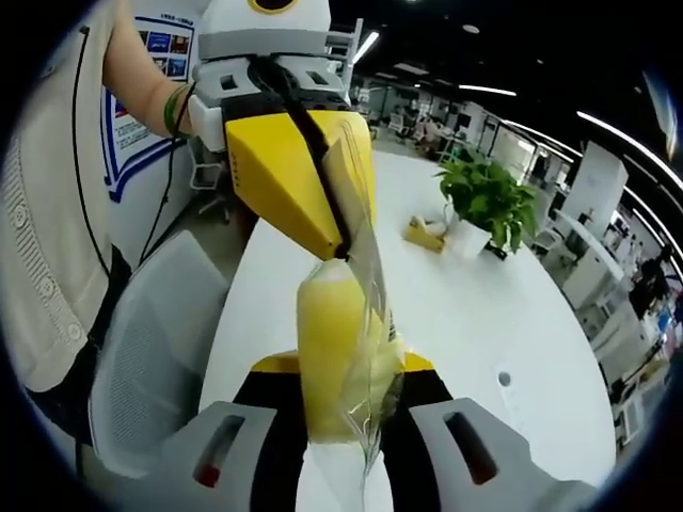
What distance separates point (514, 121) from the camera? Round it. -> Close to 144 inches.
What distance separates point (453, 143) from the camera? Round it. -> Close to 174 inches.
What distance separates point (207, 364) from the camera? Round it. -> Close to 13 inches.
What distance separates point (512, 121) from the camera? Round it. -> Close to 146 inches.
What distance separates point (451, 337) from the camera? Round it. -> Close to 17 inches.
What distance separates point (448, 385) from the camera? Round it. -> Close to 13 inches.
